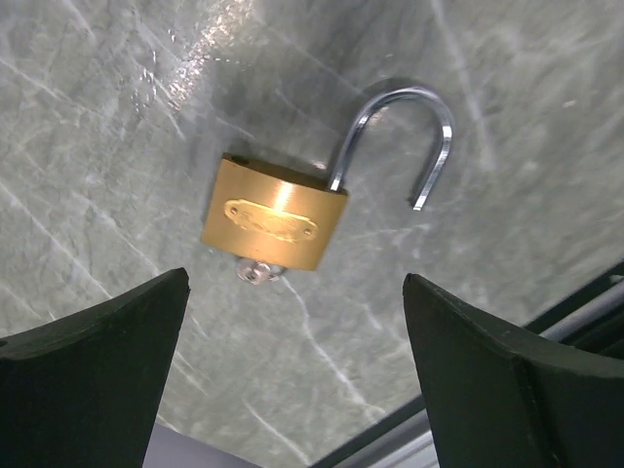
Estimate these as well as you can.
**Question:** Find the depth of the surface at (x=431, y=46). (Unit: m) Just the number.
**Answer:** 0.172

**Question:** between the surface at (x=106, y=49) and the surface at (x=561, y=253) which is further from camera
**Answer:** surface at (x=561, y=253)

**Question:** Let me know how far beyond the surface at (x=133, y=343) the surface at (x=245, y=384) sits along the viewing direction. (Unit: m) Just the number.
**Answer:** 0.182

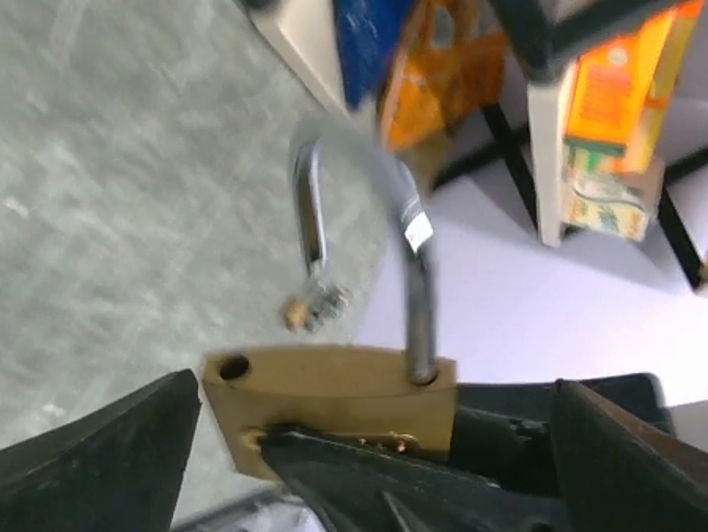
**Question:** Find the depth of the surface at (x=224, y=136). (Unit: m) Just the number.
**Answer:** 0.479

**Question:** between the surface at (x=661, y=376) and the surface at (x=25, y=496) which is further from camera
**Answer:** surface at (x=661, y=376)

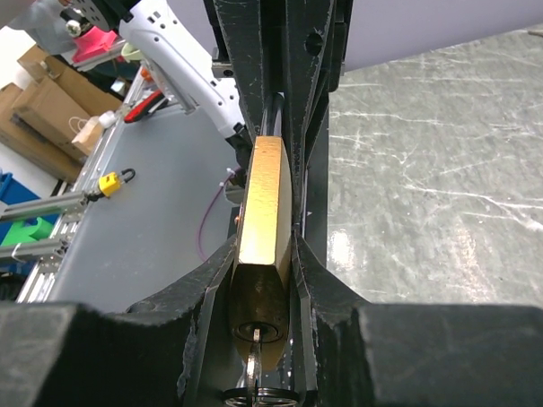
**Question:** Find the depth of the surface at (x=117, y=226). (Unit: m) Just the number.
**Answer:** 0.713

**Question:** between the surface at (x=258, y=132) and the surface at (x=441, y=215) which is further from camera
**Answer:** surface at (x=441, y=215)

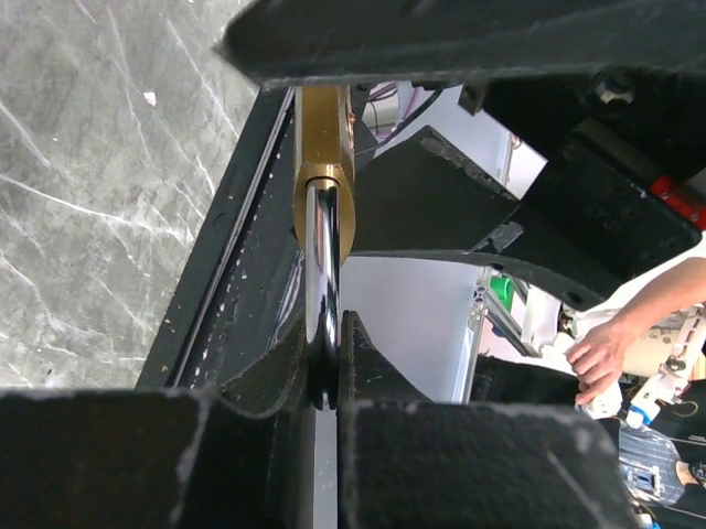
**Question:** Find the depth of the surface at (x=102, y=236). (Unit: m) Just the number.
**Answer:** 0.267

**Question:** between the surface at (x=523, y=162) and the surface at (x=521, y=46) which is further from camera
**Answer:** surface at (x=523, y=162)

